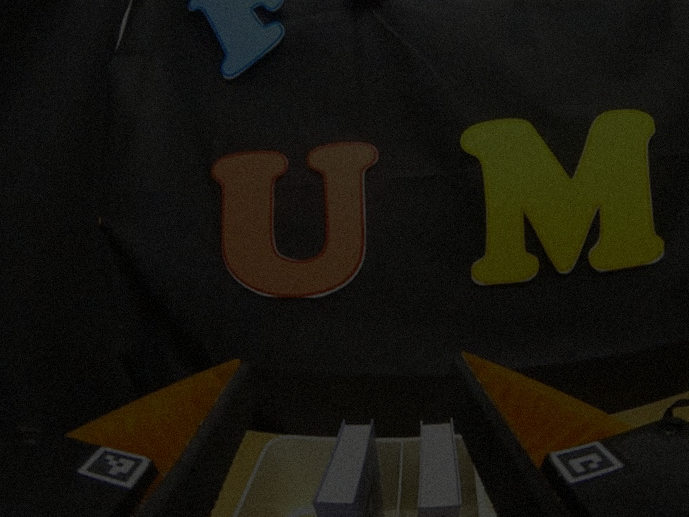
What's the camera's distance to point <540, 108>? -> about 22in
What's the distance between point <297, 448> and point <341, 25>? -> about 30in
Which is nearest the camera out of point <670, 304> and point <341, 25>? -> point <670, 304>
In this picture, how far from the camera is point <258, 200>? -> about 27in
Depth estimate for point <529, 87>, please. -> about 22in
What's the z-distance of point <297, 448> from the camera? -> about 18in
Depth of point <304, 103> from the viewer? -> about 26in
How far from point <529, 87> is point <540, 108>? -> about 2in
